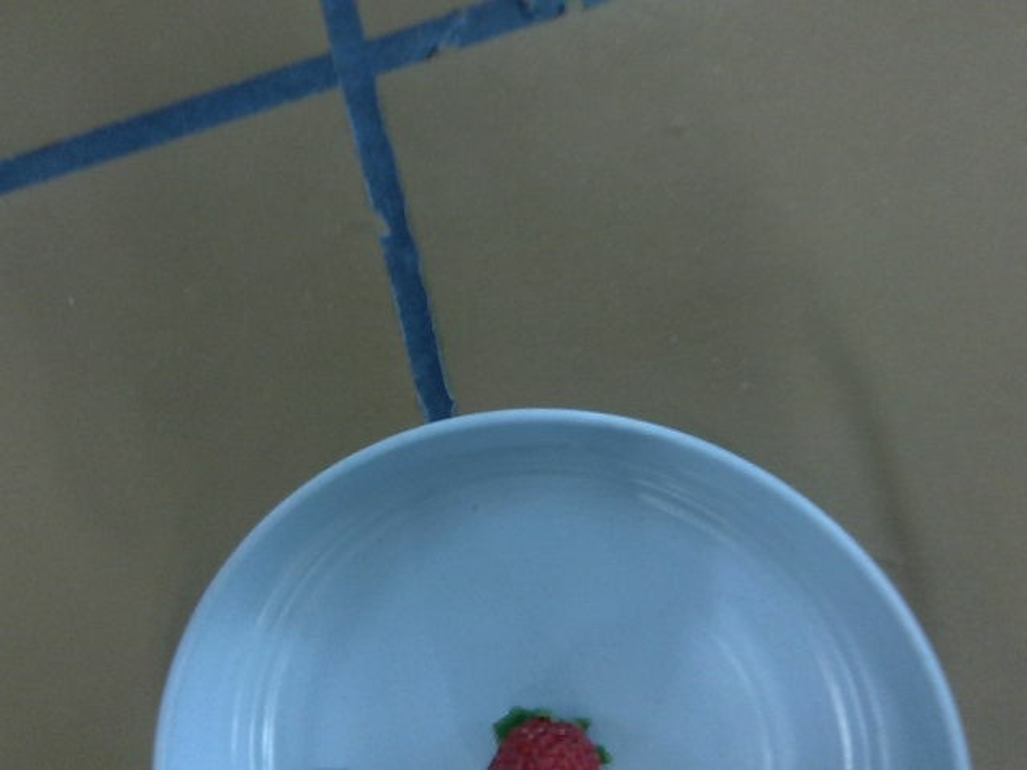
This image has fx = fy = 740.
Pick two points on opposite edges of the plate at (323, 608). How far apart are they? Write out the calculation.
True span ≈ 16.2 cm
Edge pixels: (207, 589), (894, 589)
Apparent span = 894 − 207 = 687 px
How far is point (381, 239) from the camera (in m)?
0.203
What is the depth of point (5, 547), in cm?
22.0
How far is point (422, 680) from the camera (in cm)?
20.2
